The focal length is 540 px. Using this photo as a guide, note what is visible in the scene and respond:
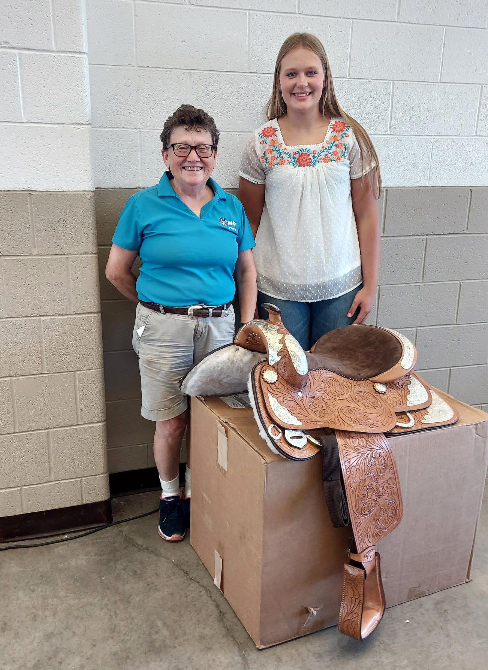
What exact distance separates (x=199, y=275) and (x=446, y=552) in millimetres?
1214

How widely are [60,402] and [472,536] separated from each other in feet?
4.91

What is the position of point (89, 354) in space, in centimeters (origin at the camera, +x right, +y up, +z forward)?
(-56, -7, 198)

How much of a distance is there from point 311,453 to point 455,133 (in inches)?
69.2

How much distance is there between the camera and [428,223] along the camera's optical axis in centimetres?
249

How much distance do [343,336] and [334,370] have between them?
8.6 inches

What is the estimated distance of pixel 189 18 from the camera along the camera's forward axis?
1.99 metres

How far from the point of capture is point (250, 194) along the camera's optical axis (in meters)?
2.11

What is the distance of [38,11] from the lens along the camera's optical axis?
5.46 ft

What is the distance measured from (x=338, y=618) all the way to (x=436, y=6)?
7.70ft

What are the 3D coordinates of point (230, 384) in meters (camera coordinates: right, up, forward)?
(-0.04, -0.16, 1.76)

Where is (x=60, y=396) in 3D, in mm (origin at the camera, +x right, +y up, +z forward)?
(-671, -226, 1987)

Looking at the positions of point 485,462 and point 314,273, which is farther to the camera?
point 314,273

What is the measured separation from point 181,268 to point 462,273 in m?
1.49

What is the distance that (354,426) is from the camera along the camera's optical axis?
58.7 inches

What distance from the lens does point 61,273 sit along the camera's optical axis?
1.88 meters

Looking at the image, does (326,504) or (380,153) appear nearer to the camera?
(326,504)

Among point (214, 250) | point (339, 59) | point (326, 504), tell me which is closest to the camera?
point (326, 504)

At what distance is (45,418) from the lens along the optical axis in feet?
6.54

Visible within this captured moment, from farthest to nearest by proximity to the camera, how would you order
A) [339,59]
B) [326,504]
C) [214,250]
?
[339,59] → [214,250] → [326,504]

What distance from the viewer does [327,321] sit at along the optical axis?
2.14 meters

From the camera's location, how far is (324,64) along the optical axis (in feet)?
6.25

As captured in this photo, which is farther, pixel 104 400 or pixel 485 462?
pixel 104 400
